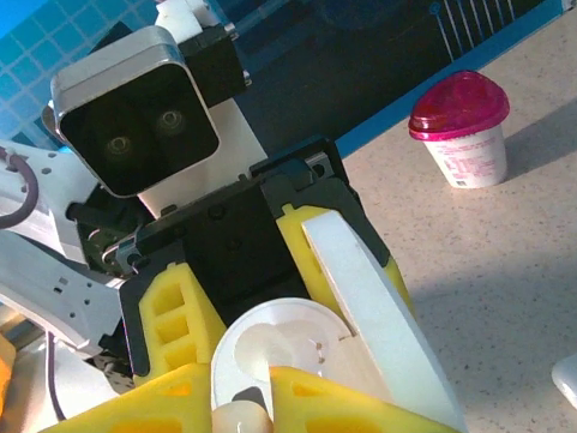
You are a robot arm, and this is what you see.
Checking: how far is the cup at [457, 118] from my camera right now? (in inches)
approximately 18.8 in
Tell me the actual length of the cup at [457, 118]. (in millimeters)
approximately 128 mm
